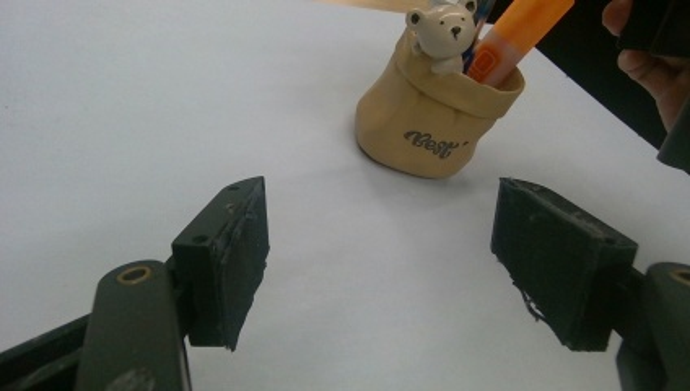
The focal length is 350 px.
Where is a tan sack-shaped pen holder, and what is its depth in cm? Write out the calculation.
Pixel: (427, 113)
Endpoints: (383, 73), (478, 136)
Apparent span = √((478 − 383)² + (136 − 73)²) = 114 px
Actual span ≈ 6.9 cm
Depth = focal length × actual span ÷ apparent span = 350 × 6.9 ÷ 114 = 21.2 cm
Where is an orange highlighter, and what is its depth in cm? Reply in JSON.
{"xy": [531, 17], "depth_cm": 19.4}
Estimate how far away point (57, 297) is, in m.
0.129
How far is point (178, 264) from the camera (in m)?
0.067
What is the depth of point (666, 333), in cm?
5.6
